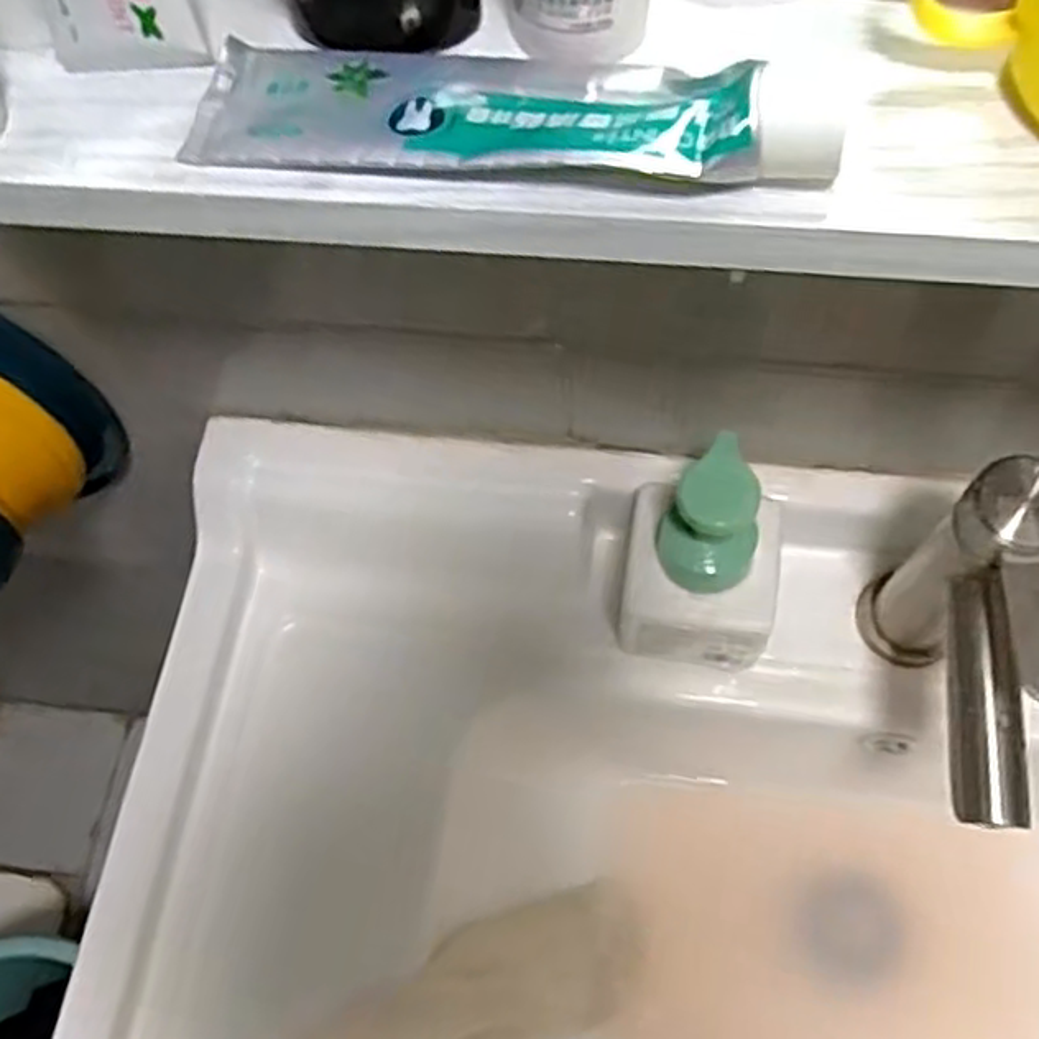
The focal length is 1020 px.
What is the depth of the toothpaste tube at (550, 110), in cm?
25.7
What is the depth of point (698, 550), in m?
0.47
